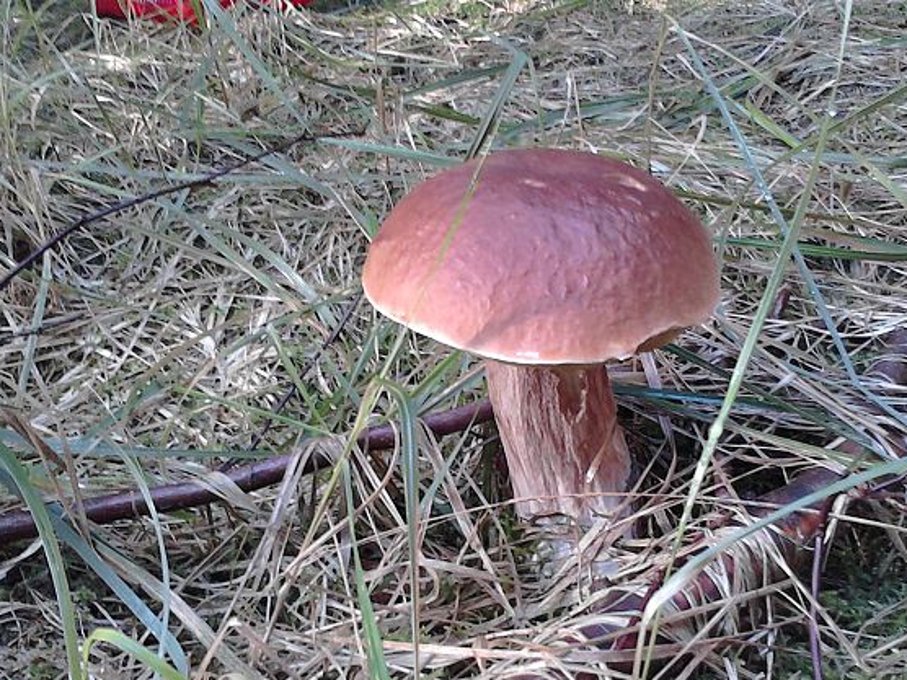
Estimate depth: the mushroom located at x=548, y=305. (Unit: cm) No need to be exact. 41 cm.
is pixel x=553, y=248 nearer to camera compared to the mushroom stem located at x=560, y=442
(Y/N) Y.
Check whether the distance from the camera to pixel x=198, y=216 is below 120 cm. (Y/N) Y.
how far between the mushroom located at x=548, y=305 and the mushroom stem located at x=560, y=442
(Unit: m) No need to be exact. 0.09 m.
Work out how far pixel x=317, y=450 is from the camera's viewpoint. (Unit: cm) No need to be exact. 48 cm.
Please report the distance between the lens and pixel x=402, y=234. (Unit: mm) 436 mm.
